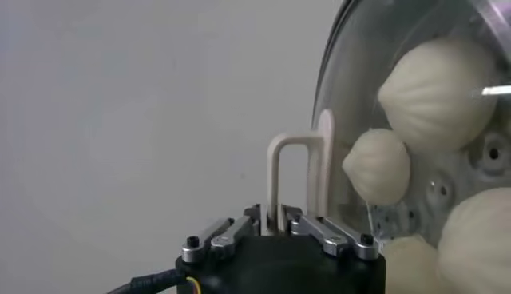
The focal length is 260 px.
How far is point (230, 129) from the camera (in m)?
0.53
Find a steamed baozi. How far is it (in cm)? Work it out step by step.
Position in the image: (377, 160)
Edges: (355, 143), (404, 192)
Size in pixels = √((404 − 355)² + (192 − 143)²) = 69 px
Physical size ≈ 6.5 cm
Depth = focal length × physical size ÷ size in pixels = 260 × 6.5 ÷ 69 = 24.5 cm
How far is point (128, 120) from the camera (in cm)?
53.0
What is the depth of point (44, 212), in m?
0.57
